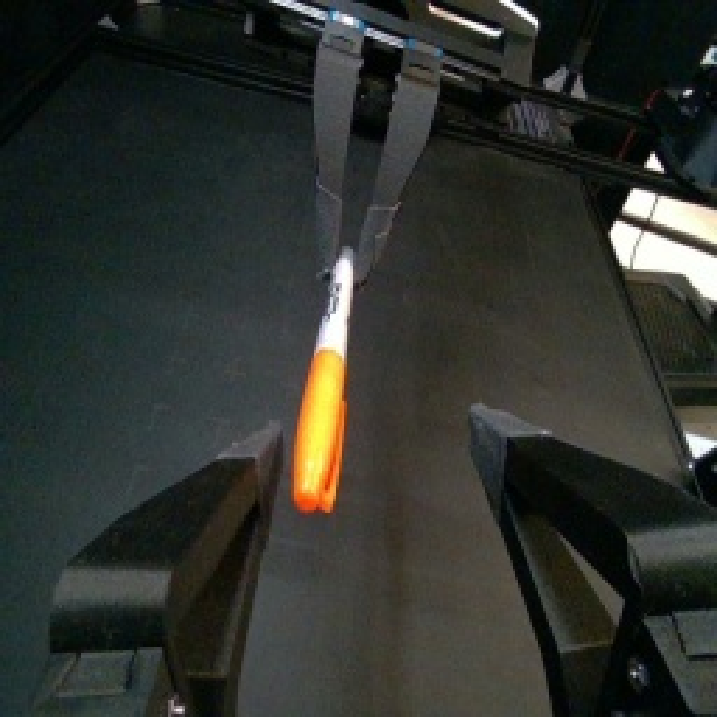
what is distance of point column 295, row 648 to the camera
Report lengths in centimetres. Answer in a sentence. From where the picture was taken, point column 295, row 648 is about 28.4 cm away.
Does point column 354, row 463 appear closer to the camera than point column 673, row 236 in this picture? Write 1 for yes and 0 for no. 1
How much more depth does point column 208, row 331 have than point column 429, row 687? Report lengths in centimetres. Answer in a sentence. The additional distance from the camera to point column 208, row 331, beyond point column 429, row 687, is 11.7 cm.
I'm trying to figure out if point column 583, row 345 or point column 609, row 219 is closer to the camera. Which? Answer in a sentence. Of point column 583, row 345 and point column 609, row 219, the shallower in depth is point column 583, row 345.
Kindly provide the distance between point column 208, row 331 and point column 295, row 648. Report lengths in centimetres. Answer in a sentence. The distance separating point column 208, row 331 and point column 295, row 648 is roughly 22.1 cm.
